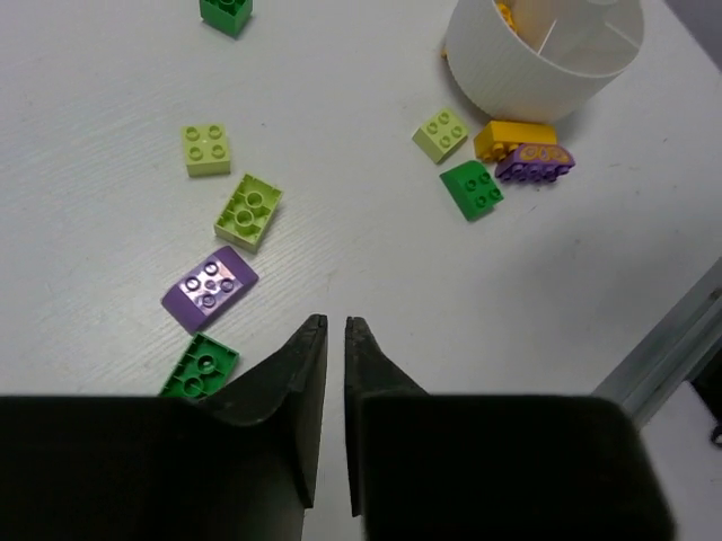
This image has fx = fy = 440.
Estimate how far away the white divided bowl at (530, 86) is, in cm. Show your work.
Physical size: about 14.8 cm
Edges: (447, 61), (632, 61)
Size in the image = 632 - 447 = 185 px
Depth = focal length * physical size / size in the image = 440 * 14.8 / 185 = 35.2 cm
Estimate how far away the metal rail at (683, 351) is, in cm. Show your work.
Physical size: about 5.6 cm
Edges: (656, 325), (702, 369)
Size in the image = sqrt((702 - 656)^2 + (369 - 325)^2) = 64 px
Depth = focal length * physical size / size in the image = 440 * 5.6 / 64 = 38.5 cm
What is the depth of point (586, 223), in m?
0.418
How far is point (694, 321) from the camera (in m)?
0.427
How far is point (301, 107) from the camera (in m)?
0.373
